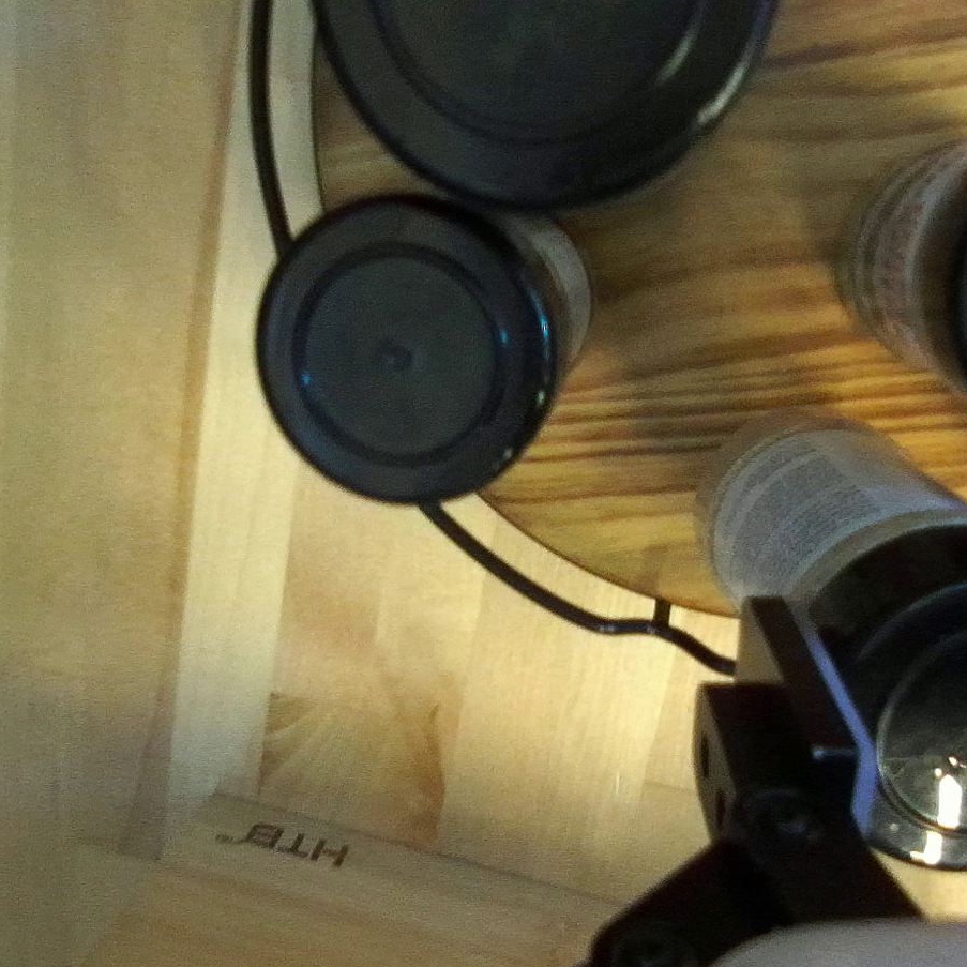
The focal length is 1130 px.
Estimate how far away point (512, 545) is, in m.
0.301
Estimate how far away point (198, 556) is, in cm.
32.1
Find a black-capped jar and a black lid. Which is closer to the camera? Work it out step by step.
Black-capped jar: at (426, 303), depth ≈ 15.6 cm
Black lid: at (541, 99), depth ≈ 13.1 cm
Compare the depths: 13.1 < 15.6
Closer to the camera: black lid
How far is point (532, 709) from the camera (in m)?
0.323
